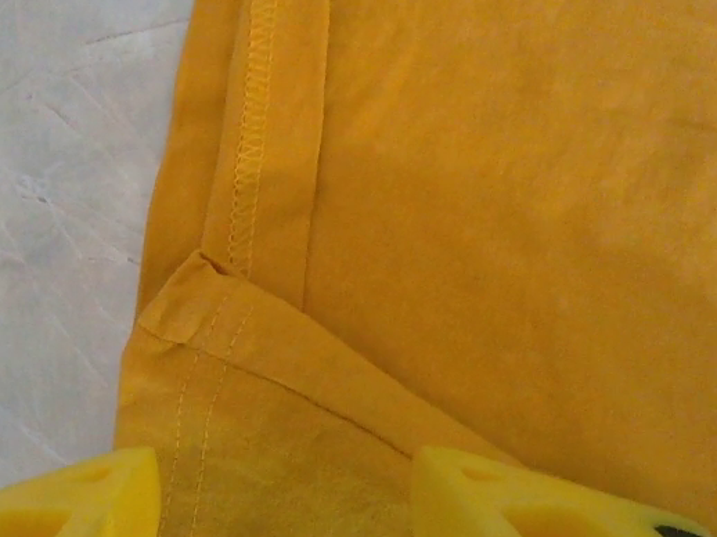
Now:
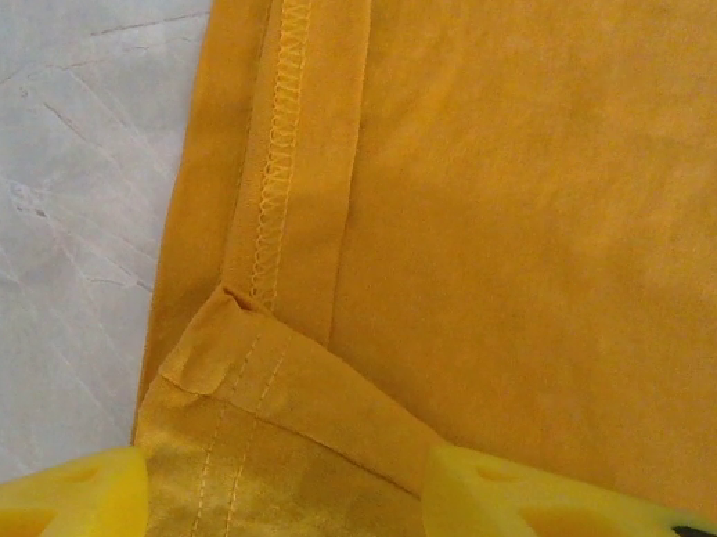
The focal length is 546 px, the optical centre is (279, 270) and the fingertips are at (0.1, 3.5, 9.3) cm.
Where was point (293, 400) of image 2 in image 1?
[260, 347]
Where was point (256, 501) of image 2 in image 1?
[227, 438]
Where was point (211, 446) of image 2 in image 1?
[184, 388]
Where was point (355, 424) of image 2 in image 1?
[319, 370]
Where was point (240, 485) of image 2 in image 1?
[211, 423]
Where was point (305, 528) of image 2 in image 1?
[271, 462]
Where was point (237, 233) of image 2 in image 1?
[213, 207]
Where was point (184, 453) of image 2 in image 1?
[160, 395]
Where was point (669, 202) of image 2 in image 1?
[620, 169]
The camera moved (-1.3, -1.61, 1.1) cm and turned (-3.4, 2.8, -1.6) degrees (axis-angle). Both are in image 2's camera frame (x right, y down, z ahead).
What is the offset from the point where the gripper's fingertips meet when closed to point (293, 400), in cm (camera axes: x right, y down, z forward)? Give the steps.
In image 1: (260, 347)
Lens distortion: small
Corrected for the turn = (260, 347) rotated by (3.4, -2.8, 1.6) degrees = (232, 313)
Parallax in y = 313 - 400 = -87 px
Pixels from centre = 313 - 270 = 43 px
Depth = (focal length * move down - pixels from centre * move ahead) / parallax = (546 * (-1.61) - 43 * 1.1) / (-87) = (-879.06 - 47.3) / (-87) = -926.36 / (-87) = 10.6 cm
Right of the camera = (x - centre x) * depth / focal length = (293 - 279) * 10.6 / 546 = 0.3 cm
Down from the camera = (y - centre y) * depth / focal length = (400 - 270) * 10.6 / 546 = 2.5 cm
Offset = (right, down, depth) - fingertips = (0.3, 2.5, 10.6) - (0.1, 3.5, 9.3) = (0.2, -1.0, 1.3) cm
Between the fingers? no
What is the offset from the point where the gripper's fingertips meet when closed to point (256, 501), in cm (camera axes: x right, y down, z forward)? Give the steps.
In image 1: (227, 438)
Lens distortion: small
Corrected for the turn = (227, 438) rotated by (3.4, -2.8, 1.6) degrees = (197, 402)
Parallax in y = 402 - 501 = -99 px
Pixels from centre = 402 - 270 = 132 px
Depth = (focal length * move down - pixels from centre * move ahead) / parallax = (546 * (-1.61) - 132 * 1.1) / (-99) = (-879.06 - 145.2) / (-99) = -1024.26 / (-99) = 10.3 cm
Right of the camera = (x - centre x) * depth / focal length = (256 - 279) * 10.3 / 546 = -0.4 cm
Down from the camera = (y - centre y) * depth / focal length = (501 - 270) * 10.3 / 546 = 4.4 cm
Offset = (right, down, depth) - fingertips = (-0.4, 4.4, 10.3) - (0.1, 3.5, 9.3) = (-0.5, 0.9, 1.0) cm
Between the fingers? maybe
